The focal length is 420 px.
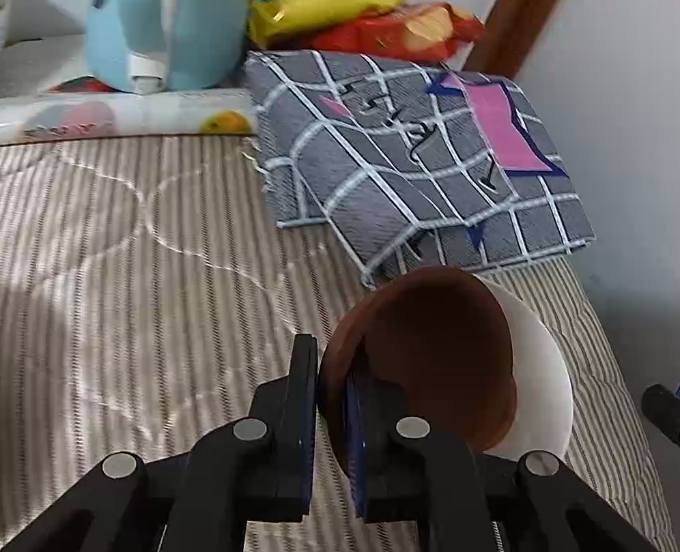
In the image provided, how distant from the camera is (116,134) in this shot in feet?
0.859

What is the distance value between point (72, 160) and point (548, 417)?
1.131 feet

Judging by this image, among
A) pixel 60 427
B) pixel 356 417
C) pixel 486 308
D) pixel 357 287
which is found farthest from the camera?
pixel 357 287

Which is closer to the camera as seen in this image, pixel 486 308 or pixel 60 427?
pixel 486 308

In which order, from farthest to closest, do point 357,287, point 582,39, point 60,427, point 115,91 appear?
point 582,39, point 115,91, point 357,287, point 60,427

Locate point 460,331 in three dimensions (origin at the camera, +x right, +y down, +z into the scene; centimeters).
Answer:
(3.9, 1.9, 13.3)

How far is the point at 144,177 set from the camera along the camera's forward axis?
0.261 m

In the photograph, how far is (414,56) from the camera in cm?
30.4

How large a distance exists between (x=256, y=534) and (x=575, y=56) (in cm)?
56.8

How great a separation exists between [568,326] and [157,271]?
12.05 inches

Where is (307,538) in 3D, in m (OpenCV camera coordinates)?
(-0.015, 0.128, 0.176)

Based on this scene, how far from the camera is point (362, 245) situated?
0.725ft

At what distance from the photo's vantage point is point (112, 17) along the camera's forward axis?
0.762ft

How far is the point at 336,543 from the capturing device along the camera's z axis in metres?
0.178

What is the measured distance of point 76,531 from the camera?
4.7cm

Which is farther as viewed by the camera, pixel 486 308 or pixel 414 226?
pixel 414 226

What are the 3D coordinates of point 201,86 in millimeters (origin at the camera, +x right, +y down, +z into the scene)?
(-113, -153, 303)

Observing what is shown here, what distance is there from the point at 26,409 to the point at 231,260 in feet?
0.491

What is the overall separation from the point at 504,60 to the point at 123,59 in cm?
49.2

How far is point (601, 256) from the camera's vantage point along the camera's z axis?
1.424ft

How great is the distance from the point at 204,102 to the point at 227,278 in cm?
13.5

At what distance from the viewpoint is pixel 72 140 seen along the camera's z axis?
0.840 ft

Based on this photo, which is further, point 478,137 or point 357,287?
point 478,137
